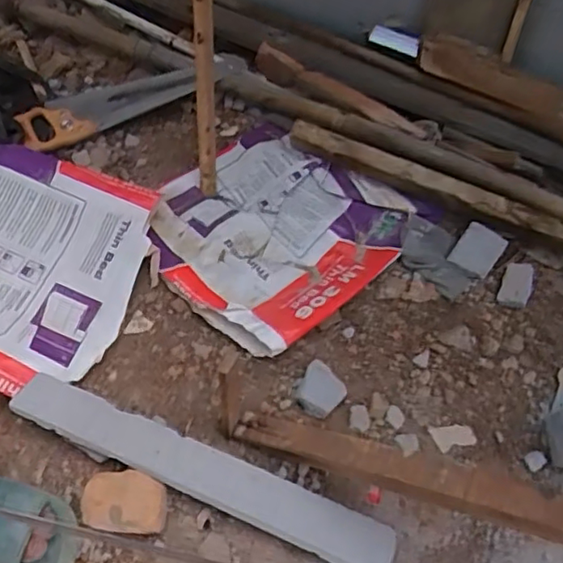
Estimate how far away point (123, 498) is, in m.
0.84
